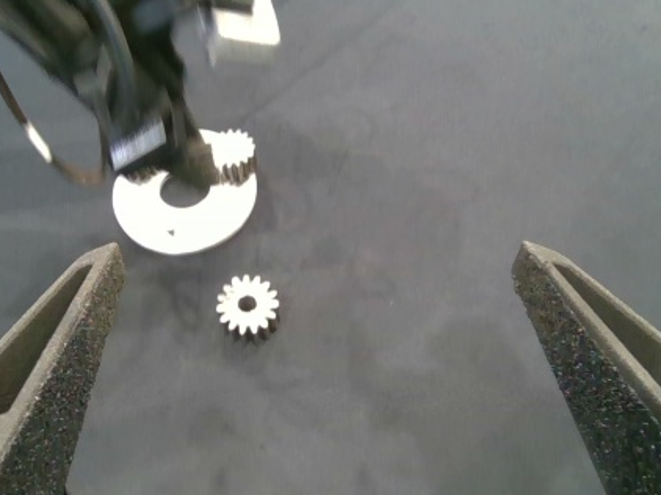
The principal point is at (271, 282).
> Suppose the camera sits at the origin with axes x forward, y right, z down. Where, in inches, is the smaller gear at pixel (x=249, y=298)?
(17.0, -0.7, 0.5)
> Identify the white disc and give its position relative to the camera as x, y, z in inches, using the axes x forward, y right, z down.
(18.5, -3.6, -1.9)
